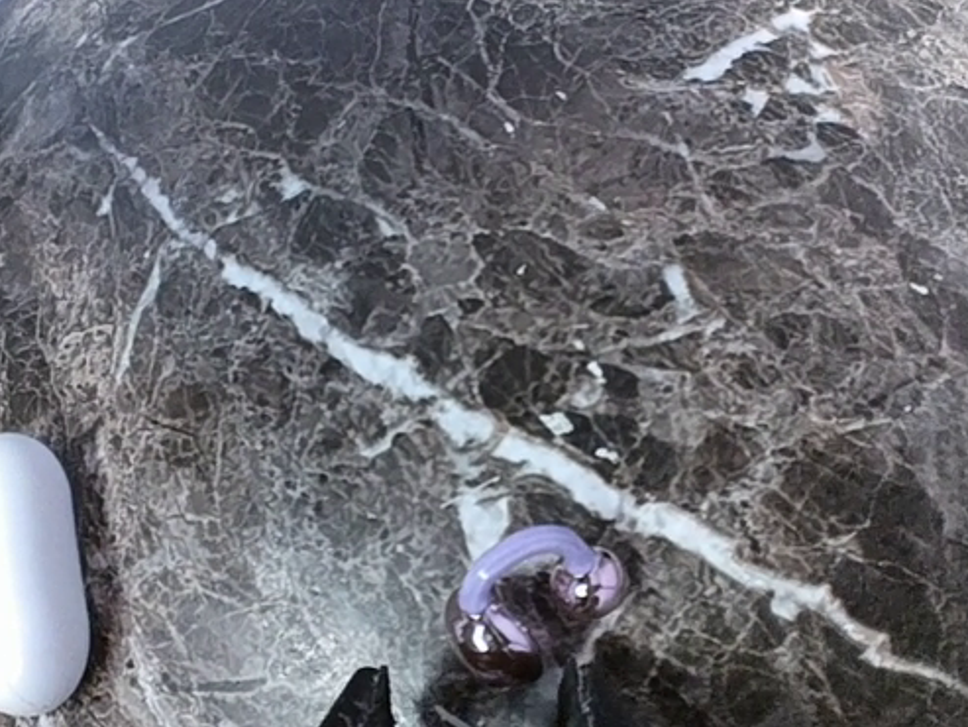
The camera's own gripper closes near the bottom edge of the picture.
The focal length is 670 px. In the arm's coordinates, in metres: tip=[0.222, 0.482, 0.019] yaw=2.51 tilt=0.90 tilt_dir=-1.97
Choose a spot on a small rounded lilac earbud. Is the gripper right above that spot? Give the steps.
Small rounded lilac earbud: pixel (497, 647)
Going straight down, the gripper lands at: (488, 693)
Offset right in the picture: about 0.003 m
Offset up in the picture: about 0.008 m
Picture right, in the arm's axes = (cos(yaw), sin(yaw)) = (cos(2.51), sin(2.51)) = (-0.807, 0.590)
Picture up, in the arm's axes = (-sin(yaw), cos(yaw)) = (-0.590, -0.807)
Move = offset right * picture right + offset up * picture up = 0.003 * (-0.807, 0.590) + 0.008 * (-0.590, -0.807) = (-0.007, -0.005) m
New position = tip + move = (0.222, 0.482) + (-0.007, -0.005) = (0.215, 0.477) m
Length of the move = sqrt((-0.007)^2 + (-0.005)^2) = 0.009 m
Lined up (within 0.02 m)? 0.009 < 0.02, so yes
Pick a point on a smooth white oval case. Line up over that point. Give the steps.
Smooth white oval case: pixel (12, 555)
Going straight down, the gripper lands at: (488, 693)
Offset right in the picture: about -0.099 m
Offset up in the picture: about 0.018 m
Picture right, in the arm's axes = (cos(yaw), sin(yaw)) = (cos(2.51), sin(2.51)) = (-0.807, 0.590)
Picture up, in the arm's axes = (-sin(yaw), cos(yaw)) = (-0.590, -0.807)
Move = offset right * picture right + offset up * picture up = -0.099 * (-0.807, 0.590) + 0.018 * (-0.590, -0.807) = (0.069, -0.073) m
New position = tip + move = (0.222, 0.482) + (0.069, -0.073) = (0.291, 0.409) m
Length of the move = sqrt(0.069^2 + (-0.073)^2) = 0.100 m
Lined up before the move (within 0.02 m)? 0.100 >= 0.02, so no
